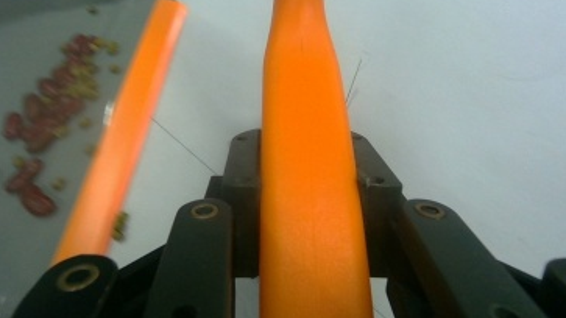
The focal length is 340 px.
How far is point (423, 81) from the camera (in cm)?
17.6
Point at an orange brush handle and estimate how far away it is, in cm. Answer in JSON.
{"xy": [314, 257], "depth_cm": 6.9}
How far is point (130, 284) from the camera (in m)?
0.06
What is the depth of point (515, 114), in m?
0.17
